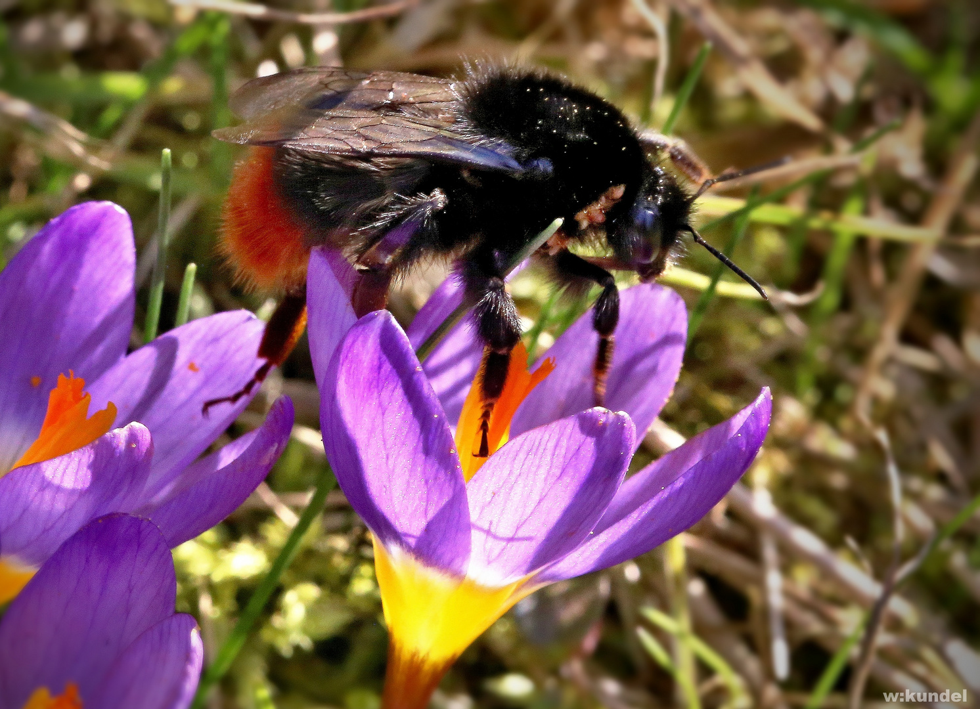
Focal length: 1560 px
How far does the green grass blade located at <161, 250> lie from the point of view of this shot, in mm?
Approx. 72 mm.
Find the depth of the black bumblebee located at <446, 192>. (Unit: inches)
Approx. 2.6 in.
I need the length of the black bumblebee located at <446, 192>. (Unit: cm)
Approx. 2.1 cm.
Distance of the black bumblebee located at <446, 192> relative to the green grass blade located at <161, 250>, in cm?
Approx. 1.4 cm.
